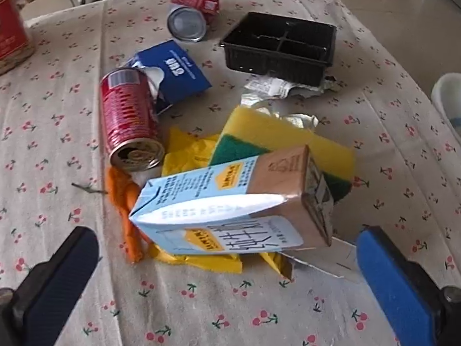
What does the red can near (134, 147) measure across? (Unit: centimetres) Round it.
5
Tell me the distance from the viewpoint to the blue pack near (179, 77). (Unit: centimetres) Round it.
31
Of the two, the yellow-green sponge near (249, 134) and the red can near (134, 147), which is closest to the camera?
yellow-green sponge
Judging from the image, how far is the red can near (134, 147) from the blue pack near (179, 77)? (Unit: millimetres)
103
